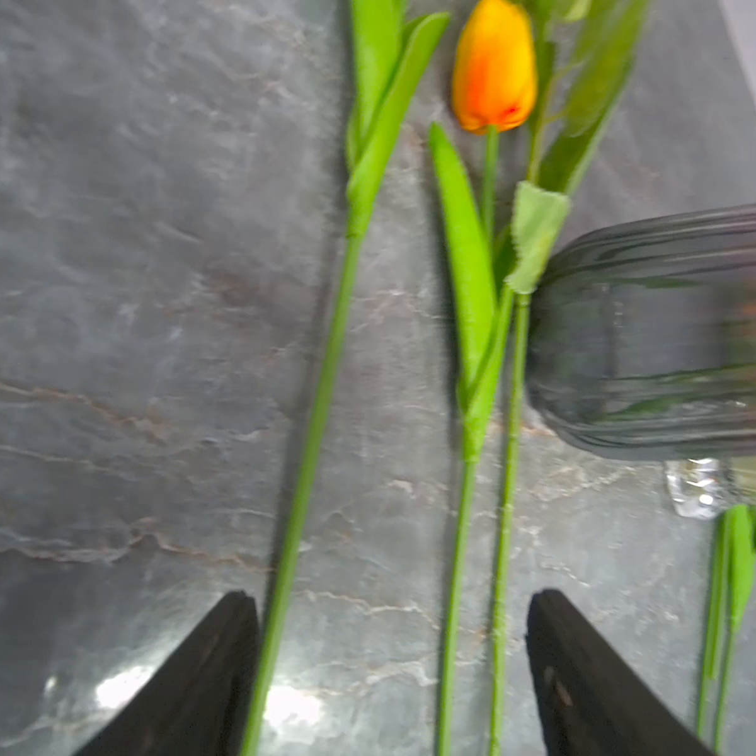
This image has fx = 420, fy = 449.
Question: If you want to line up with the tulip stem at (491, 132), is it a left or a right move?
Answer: right

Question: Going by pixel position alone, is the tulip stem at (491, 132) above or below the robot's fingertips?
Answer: above

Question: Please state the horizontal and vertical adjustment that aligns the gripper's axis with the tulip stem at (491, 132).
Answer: right: 0.042 meters, up: 0.092 meters

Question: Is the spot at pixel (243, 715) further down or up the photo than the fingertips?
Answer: down

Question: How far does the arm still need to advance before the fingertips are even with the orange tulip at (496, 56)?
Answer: 0.128 meters

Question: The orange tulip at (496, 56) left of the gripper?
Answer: no

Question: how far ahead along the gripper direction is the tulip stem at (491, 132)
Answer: 0.130 meters

